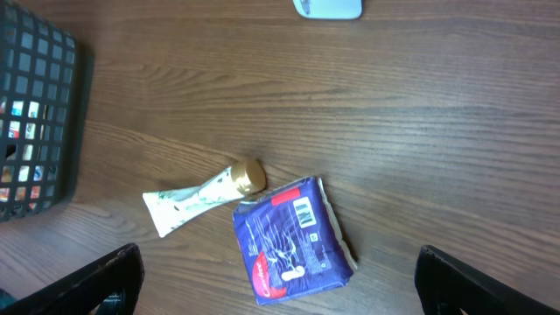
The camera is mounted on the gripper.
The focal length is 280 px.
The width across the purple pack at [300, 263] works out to 13 centimeters.
